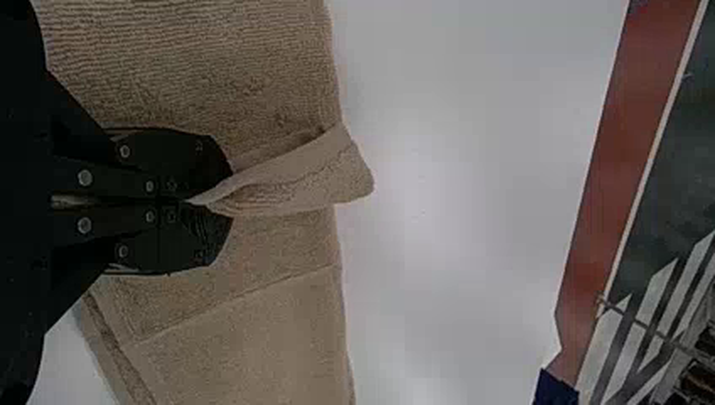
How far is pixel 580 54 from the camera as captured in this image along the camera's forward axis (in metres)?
0.369

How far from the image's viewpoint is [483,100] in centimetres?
32.2

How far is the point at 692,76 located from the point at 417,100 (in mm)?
2989

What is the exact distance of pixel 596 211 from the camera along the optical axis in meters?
2.407

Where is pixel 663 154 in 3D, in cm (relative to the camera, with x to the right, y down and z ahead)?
(213.9, -32.6, 252.7)

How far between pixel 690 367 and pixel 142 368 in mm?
7658

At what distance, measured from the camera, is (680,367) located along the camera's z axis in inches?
209.22

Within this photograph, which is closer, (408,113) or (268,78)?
(268,78)

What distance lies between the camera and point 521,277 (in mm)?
487

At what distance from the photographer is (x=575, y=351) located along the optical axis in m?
3.187

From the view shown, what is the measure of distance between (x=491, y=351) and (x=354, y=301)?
303mm

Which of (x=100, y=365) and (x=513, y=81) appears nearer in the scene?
(x=100, y=365)

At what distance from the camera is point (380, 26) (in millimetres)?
246

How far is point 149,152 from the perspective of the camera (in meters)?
0.145

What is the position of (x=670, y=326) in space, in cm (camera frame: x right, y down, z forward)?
(381.5, 153.3, 441.4)

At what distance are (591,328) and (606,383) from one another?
1.454m

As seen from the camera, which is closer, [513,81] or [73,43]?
[73,43]
